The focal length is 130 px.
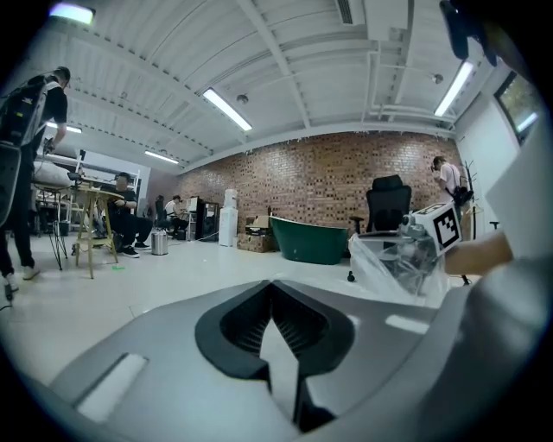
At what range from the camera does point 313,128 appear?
2.47m

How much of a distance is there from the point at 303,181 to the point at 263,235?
1306 mm

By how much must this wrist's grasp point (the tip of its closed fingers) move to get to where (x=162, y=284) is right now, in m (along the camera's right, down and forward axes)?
(-0.874, 0.461, 0.675)

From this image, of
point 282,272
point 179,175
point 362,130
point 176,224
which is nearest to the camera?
point 282,272

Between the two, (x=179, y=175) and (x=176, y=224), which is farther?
(x=179, y=175)

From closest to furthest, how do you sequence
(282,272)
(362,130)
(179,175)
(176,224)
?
(282,272) < (362,130) < (176,224) < (179,175)

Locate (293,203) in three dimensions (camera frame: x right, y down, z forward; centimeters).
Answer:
(40.4, -32.1, 255.7)

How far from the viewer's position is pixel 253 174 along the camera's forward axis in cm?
302.5

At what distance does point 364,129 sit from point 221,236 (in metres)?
3.77

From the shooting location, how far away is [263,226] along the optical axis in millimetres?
2382

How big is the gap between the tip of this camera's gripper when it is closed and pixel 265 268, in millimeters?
1492

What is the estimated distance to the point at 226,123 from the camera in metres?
2.53

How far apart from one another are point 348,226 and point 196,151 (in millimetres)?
4955

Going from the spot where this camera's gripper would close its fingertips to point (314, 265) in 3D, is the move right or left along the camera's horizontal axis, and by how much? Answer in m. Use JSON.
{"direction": "right", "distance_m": 0.558}

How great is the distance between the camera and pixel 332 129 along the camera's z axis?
229.7cm

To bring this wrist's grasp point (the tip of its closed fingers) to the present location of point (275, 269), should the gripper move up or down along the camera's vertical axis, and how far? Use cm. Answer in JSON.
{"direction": "down", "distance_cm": 53.5}

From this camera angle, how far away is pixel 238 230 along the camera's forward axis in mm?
3088

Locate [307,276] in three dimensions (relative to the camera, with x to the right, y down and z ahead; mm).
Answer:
(354, 594, 1264)

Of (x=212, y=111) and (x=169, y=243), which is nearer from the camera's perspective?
(x=212, y=111)

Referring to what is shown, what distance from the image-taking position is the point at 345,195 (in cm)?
216.3

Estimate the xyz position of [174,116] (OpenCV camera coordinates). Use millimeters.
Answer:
(-2339, -2435, 2161)

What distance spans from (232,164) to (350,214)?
311.5cm

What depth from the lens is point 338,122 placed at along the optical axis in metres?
2.34

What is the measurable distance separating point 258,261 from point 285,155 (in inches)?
88.83

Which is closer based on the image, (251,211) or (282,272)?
(282,272)

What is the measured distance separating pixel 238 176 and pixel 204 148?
1830mm

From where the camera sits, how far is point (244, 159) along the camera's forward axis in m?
3.19
